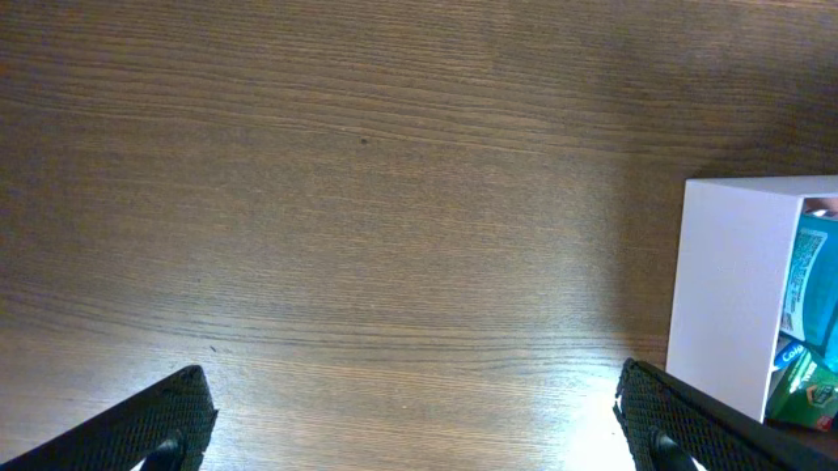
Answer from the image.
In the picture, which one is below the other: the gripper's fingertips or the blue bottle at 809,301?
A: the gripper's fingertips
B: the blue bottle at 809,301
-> A
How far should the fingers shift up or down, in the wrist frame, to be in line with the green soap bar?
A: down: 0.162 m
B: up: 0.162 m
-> A
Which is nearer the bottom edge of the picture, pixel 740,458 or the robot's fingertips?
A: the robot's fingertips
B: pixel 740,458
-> B
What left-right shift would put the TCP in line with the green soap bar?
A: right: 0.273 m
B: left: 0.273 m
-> A
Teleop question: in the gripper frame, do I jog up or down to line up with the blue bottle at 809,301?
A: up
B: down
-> B
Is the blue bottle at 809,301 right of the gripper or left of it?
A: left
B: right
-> B
